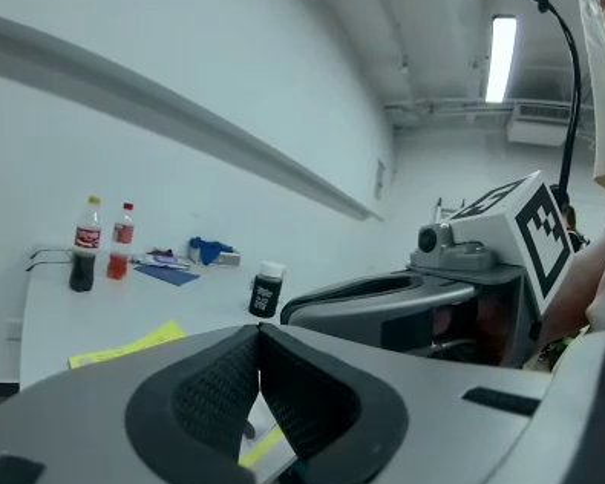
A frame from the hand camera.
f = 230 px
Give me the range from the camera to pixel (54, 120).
Depth: 0.480 m.
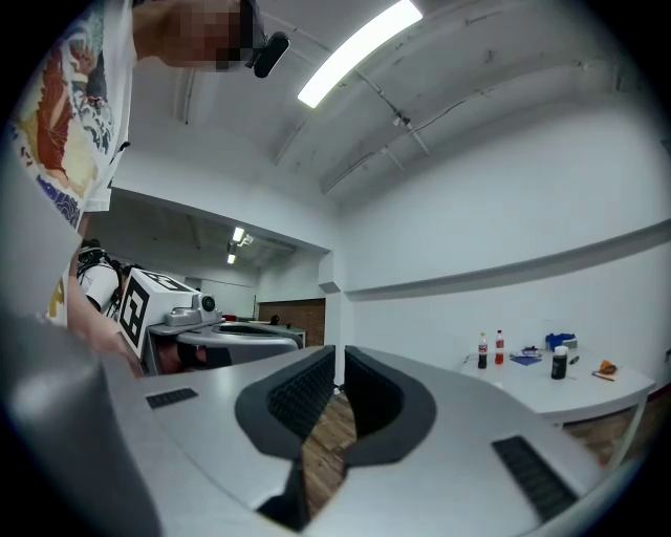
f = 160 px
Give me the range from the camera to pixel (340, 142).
Depth: 1.909 m.
